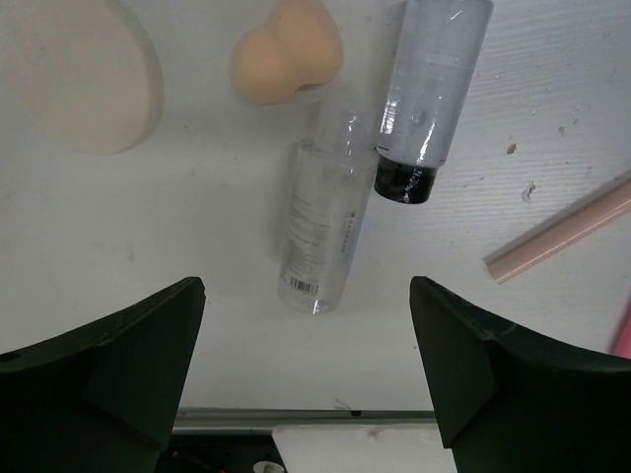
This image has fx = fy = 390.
The depth of pixel column 258, row 412 is 34 centimetres.
The depth of pixel column 226, row 418 is 35 centimetres.
The depth of pixel column 307, row 128 is 21 centimetres.
The depth of pixel column 17, row 130 is 23 centimetres.
